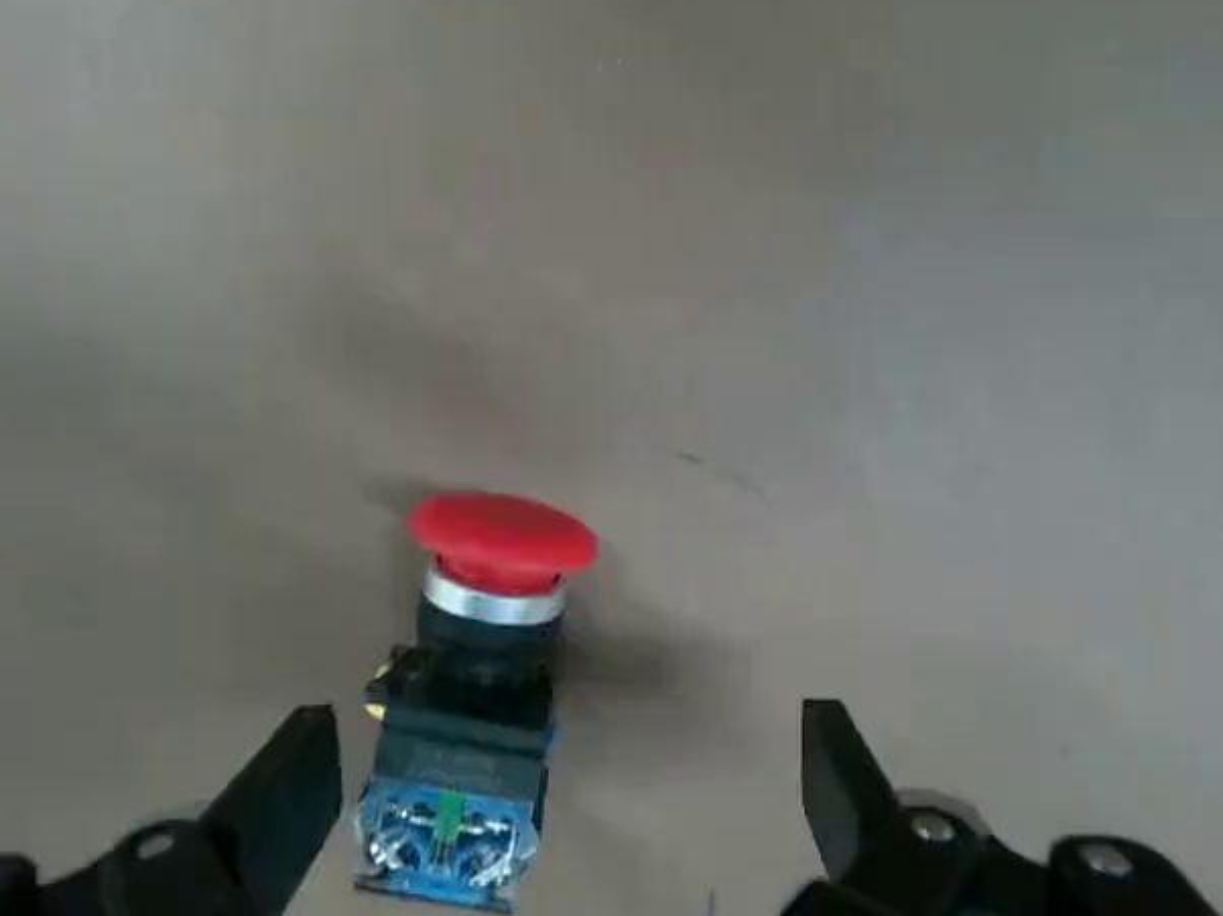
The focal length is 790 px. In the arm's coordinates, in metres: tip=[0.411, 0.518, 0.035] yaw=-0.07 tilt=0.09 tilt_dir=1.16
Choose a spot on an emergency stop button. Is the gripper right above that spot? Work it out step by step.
Emergency stop button: at (474, 691)
Spot straight below the gripper: (579, 672)
Gap right in the picture ≈ -0.019 m
Gap up in the picture ≈ 0.005 m (measured in the arm's xy plane; from this camera angle, the point appears below the landing spot)
Picture right, in the arm's axes = (cos(yaw), sin(yaw)) = (cos(-0.07), sin(-0.07)) = (0.998, -0.070)
Picture up, in the arm's axes = (-sin(yaw), cos(yaw)) = (0.070, 0.998)
Move = gap right · picture right + gap up · picture up = -0.019 · (0.998, -0.070) + 0.005 · (0.070, 0.998) = (-0.019, 0.006) m
Target = tip + move = (0.411, 0.518) + (-0.019, 0.006) = (0.392, 0.524) m
Length of the move = √((-0.019)² + 0.006²) = 0.01992 m
Lined up (within 0.02 m)? 0.01992 < 0.02, so yes
